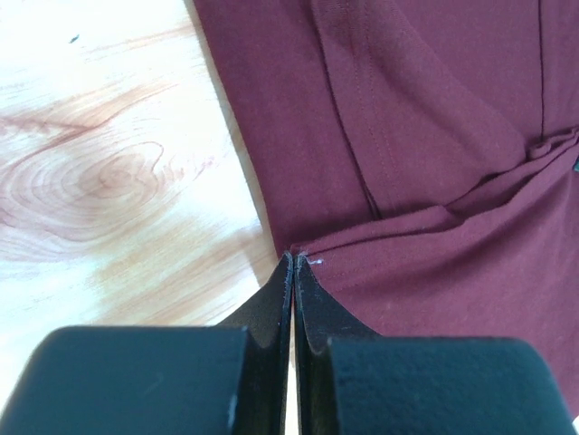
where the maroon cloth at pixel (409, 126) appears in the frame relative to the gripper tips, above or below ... above
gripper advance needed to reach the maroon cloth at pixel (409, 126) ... 7 cm
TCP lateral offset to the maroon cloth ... 6 cm to the right
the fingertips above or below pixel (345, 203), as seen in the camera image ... below
